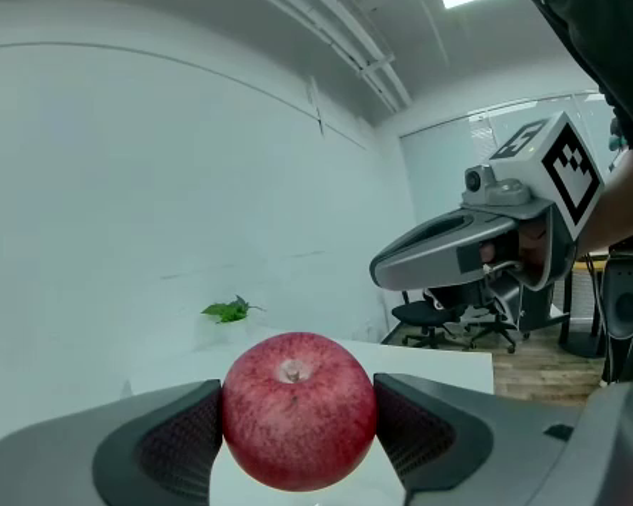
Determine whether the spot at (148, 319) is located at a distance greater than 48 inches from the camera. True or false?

false

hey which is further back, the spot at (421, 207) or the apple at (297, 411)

Of the spot at (421, 207) and the apple at (297, 411), the more remote from the camera is the spot at (421, 207).

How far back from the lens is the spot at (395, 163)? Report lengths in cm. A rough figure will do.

Measured from the camera, the spot at (395, 163) is 262 centimeters away.

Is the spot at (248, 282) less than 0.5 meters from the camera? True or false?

false

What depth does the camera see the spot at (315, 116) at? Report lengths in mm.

In camera coordinates, the spot at (315, 116) has a depth of 1662 millimeters.

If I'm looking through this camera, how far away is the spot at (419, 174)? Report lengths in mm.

From where the picture was taken, the spot at (419, 174) is about 2491 millimeters away.

